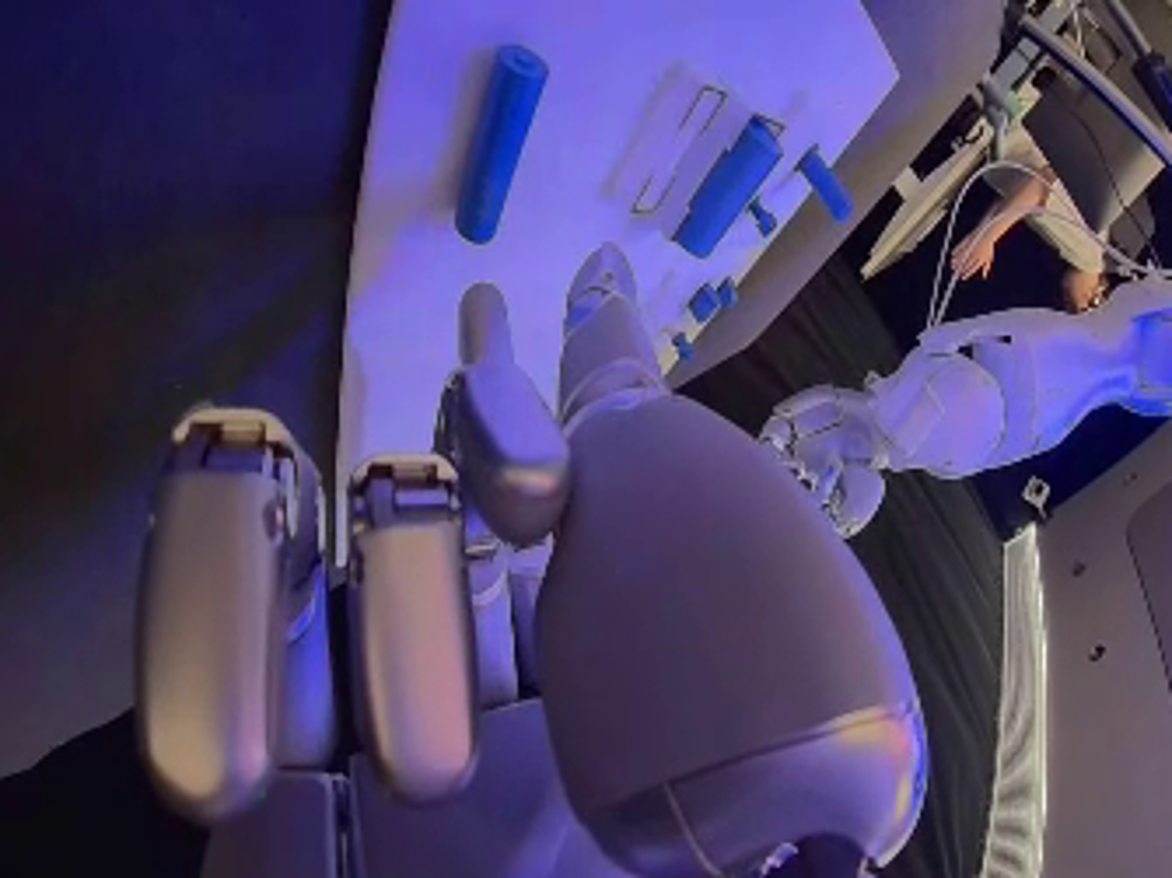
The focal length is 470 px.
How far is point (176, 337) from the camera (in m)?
0.10
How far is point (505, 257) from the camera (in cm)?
18.1
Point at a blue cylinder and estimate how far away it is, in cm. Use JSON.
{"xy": [516, 71], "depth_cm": 10.4}
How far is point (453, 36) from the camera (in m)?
0.10
